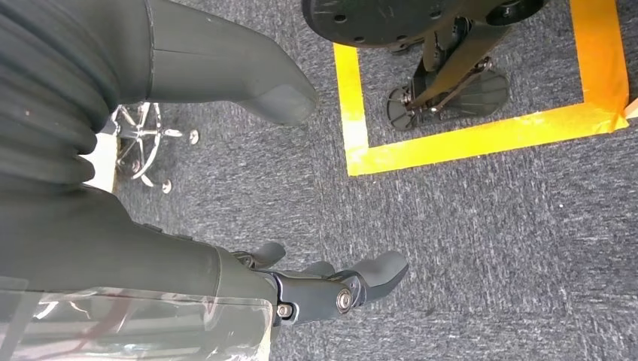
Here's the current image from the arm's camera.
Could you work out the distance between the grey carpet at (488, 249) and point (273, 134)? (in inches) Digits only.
23.6
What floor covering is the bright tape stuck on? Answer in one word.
Carpet
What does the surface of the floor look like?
Mottled grey with dark streaks
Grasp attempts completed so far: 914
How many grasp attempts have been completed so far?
So far, 914 grasp attempts have been completed.
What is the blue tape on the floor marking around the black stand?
The tape on the floor is yellow-orange, not blue.
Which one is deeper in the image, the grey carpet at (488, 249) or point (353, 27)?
grey carpet at (488, 249)
